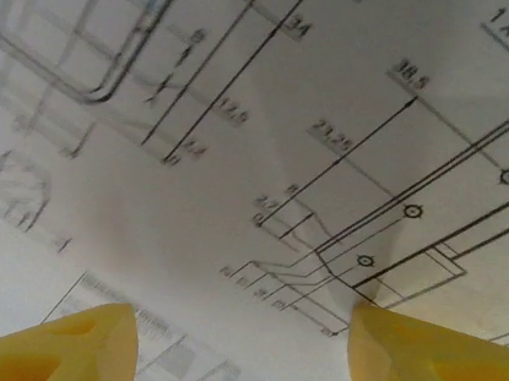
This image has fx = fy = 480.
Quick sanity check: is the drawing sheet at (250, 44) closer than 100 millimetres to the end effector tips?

yes

